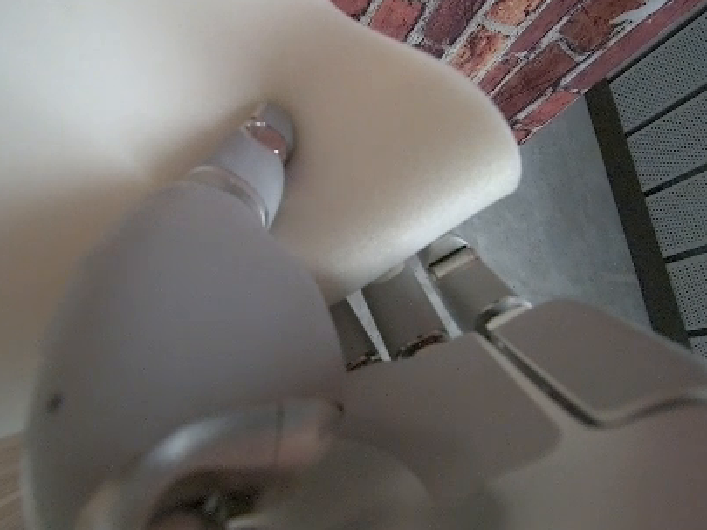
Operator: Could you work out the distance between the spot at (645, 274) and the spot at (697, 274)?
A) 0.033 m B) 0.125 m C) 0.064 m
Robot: B
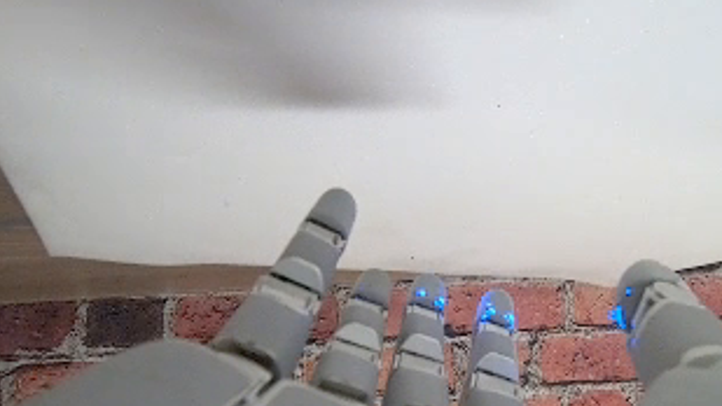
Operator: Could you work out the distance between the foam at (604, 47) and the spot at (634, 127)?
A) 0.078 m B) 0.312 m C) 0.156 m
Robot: A
